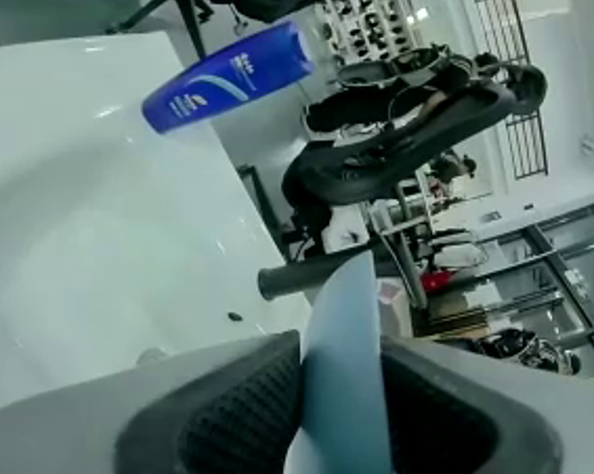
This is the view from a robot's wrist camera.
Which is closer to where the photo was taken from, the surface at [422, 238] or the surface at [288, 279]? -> surface at [288, 279]
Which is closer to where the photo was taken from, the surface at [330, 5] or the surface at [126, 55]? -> surface at [126, 55]
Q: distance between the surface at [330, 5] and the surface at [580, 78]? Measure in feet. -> 15.8
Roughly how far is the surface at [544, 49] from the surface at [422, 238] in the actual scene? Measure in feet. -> 13.8
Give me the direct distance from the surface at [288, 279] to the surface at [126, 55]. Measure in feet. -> 1.1
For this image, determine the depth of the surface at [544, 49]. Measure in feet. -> 13.3
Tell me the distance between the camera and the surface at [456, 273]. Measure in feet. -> 16.3
